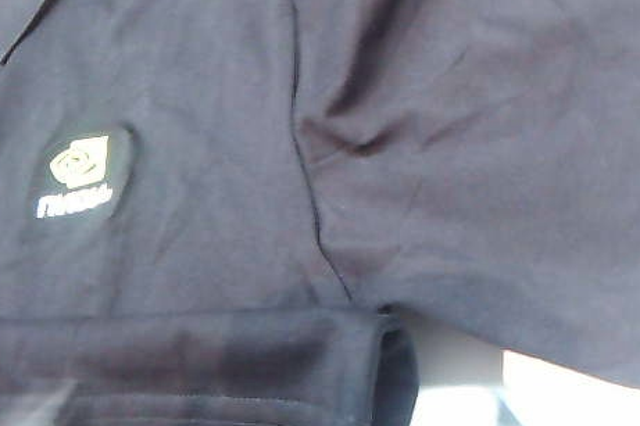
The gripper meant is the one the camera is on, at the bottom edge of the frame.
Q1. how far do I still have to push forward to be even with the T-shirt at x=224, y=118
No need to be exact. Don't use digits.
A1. fourteen centimetres

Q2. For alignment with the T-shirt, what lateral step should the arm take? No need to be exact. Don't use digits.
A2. left four centimetres

